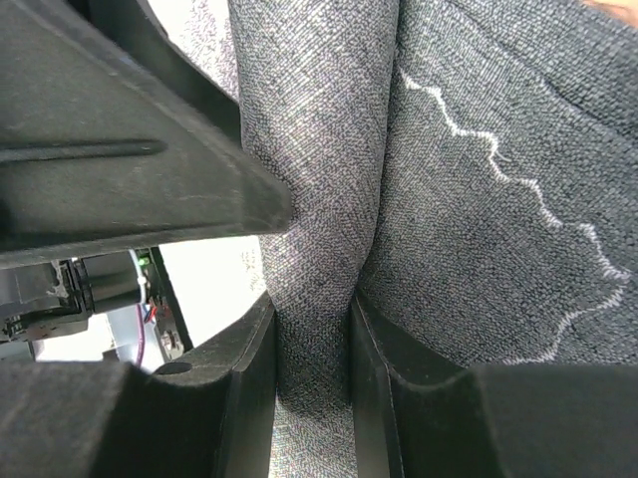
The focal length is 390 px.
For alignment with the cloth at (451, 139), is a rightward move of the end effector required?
Yep

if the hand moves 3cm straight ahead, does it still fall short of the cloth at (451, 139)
Nope

